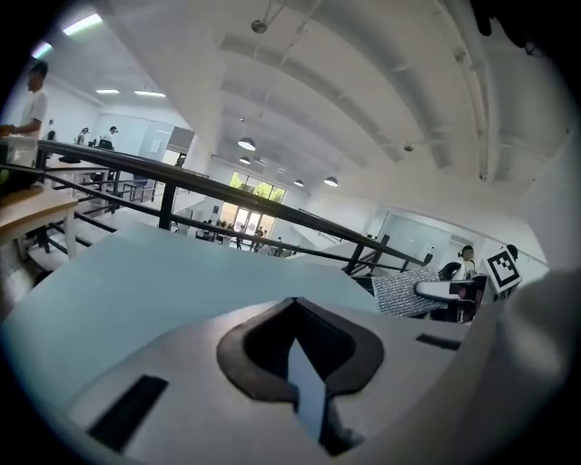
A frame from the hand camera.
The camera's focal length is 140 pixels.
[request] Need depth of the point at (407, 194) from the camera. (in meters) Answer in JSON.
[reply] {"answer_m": 3.5}
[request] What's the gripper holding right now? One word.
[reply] Nothing
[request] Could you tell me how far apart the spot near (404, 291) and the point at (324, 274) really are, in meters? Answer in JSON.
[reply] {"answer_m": 0.6}
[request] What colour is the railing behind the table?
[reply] The railing is black.
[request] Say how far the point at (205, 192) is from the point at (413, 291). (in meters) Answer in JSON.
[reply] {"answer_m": 0.8}
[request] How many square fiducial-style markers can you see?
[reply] Just one
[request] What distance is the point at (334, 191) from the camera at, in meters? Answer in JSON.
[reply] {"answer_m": 6.2}
